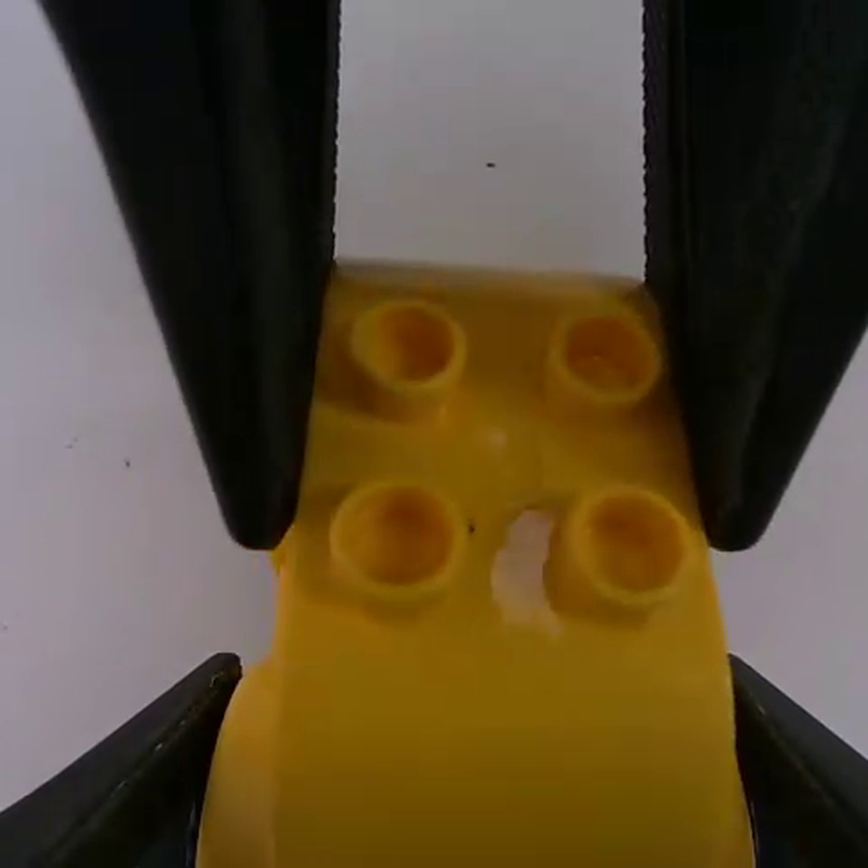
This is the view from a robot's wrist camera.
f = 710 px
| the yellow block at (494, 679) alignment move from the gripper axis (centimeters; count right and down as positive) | [0.2, -3.1] |
